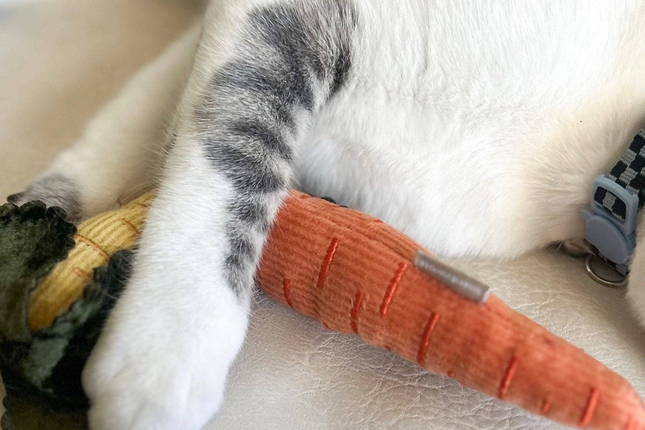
### I'm about to grab the blue plastic buckle. How wide is it?
1.4 cm.

